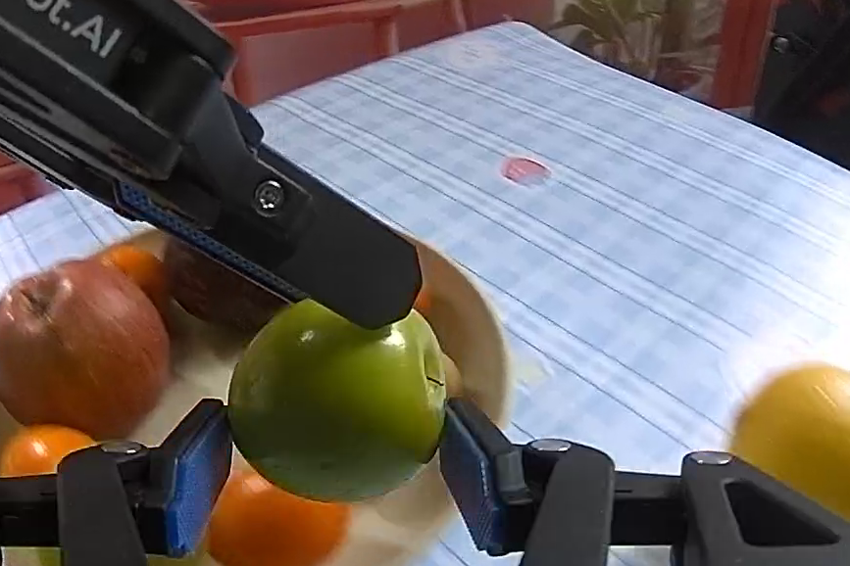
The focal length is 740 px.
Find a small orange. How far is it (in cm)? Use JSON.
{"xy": [268, 535], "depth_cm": 19.0}
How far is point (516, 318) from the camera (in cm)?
28.7
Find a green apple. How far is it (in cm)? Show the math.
Location: (333, 406)
Endpoints: (229, 391), (443, 413)
Size in pixels = √((443 − 229)² + (413 − 391)²) = 215 px
True size ≈ 3.7 cm
Distance = focal length × true size ÷ size in pixels = 740 × 3.7 ÷ 215 = 12.7 cm
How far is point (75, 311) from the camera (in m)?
0.222
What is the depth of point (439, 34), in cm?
89.0
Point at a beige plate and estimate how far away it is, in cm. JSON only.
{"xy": [398, 526], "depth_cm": 20.7}
